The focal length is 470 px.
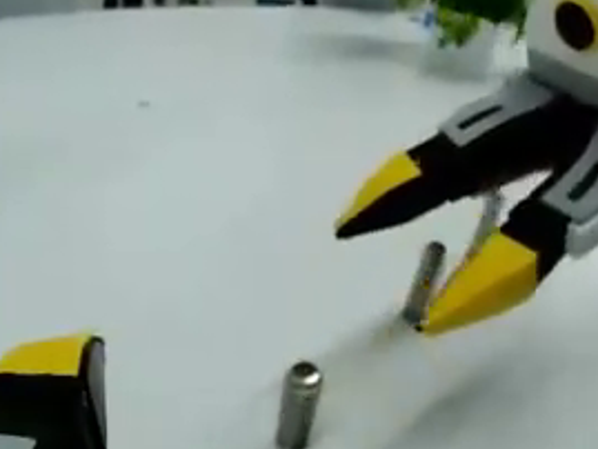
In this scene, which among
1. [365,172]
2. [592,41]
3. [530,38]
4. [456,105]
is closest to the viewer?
[592,41]

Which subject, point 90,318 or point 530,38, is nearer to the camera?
point 530,38

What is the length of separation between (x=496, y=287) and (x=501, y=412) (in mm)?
104

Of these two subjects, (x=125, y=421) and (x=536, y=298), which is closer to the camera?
(x=125, y=421)

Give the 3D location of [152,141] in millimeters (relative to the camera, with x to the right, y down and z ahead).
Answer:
(-150, -78, 454)

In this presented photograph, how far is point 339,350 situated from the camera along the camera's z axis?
0.865 ft

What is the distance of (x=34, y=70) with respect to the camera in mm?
588

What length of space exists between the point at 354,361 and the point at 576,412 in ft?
0.436

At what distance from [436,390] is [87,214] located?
0.884 feet

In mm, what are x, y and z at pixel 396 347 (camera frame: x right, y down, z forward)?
(55, 74, 268)

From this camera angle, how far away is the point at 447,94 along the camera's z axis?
2.422ft

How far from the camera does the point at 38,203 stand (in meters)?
0.335

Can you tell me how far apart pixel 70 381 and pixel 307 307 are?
20.7 cm

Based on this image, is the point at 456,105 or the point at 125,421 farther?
the point at 456,105

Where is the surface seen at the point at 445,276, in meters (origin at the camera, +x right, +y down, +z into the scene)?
(0.104, 0.040, 0.330)

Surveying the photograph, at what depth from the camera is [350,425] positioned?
0.723 feet

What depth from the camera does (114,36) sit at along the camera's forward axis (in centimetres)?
79.3

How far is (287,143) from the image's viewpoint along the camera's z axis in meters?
0.491

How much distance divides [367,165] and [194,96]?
0.252 meters

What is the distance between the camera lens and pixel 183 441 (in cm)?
20.2

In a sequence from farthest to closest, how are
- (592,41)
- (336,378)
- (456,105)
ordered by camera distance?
(456,105) > (336,378) > (592,41)

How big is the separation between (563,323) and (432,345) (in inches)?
4.05

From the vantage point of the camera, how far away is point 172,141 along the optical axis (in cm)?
46.0
